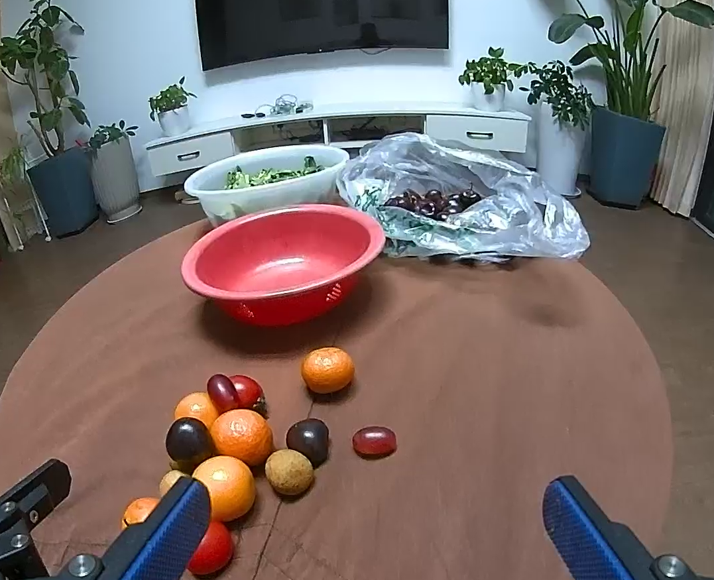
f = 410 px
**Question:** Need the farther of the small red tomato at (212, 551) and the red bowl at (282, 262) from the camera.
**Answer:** the red bowl

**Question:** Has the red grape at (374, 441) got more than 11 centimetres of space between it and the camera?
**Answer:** yes

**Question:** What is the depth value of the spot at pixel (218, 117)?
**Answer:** approx. 214.0 centimetres

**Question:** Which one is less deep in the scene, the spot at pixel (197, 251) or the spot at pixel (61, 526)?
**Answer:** the spot at pixel (61, 526)

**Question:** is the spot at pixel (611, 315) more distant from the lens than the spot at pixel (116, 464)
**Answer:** yes

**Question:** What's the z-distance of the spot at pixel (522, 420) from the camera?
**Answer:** approx. 25.0 centimetres

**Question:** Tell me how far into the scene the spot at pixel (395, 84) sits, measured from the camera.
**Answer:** approx. 205.0 centimetres

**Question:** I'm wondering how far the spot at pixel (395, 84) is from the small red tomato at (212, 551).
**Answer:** approx. 229.5 centimetres

